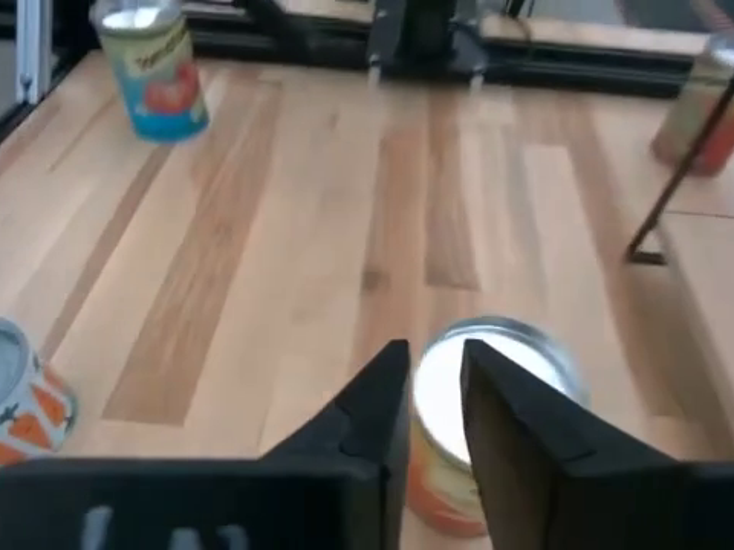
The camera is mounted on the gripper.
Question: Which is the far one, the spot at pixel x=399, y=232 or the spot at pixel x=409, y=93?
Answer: spot at pixel x=409, y=93

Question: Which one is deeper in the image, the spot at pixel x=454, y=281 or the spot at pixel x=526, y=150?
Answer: spot at pixel x=526, y=150

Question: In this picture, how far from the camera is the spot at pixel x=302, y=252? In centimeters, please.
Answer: 36.2

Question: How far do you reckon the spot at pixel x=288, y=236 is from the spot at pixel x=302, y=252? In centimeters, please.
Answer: 2.1

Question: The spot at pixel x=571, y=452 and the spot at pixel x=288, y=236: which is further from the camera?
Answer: spot at pixel x=288, y=236

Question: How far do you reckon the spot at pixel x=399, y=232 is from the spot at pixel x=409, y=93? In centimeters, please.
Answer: 20.7

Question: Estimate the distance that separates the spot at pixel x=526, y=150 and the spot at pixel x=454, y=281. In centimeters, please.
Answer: 18.1

